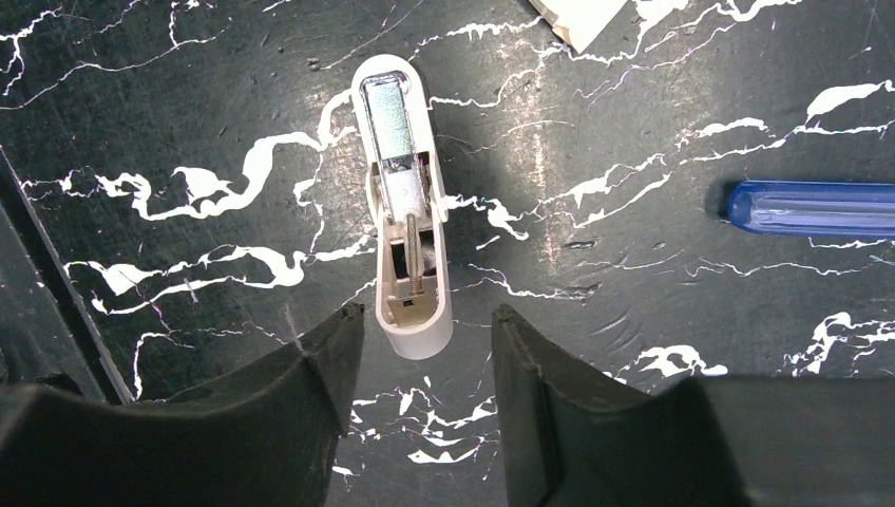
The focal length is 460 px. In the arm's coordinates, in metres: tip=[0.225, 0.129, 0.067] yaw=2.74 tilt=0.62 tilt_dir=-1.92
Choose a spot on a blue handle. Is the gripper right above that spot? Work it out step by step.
Blue handle: at (794, 208)
Spot straight below the gripper: (424, 312)
Offset right in the image ≈ 0.138 m
Offset up in the image ≈ 0.029 m
Image right, in the arm's axes = (cos(yaw), sin(yaw)) = (cos(2.74), sin(2.74)) = (-0.920, 0.391)
Image up, in the arm's axes = (-sin(yaw), cos(yaw)) = (-0.391, -0.920)
Move = offset right · image right + offset up · image up = 0.138 · (-0.920, 0.391) + 0.029 · (-0.391, -0.920) = (-0.138, 0.027) m
Goal = tip + move = (0.225, 0.129) + (-0.138, 0.027) = (0.087, 0.156) m
Length of the move = √((-0.138)² + 0.027²) = 0.141 m
Lined up (within 0.02 m)? 0.141 ≥ 0.02, so no
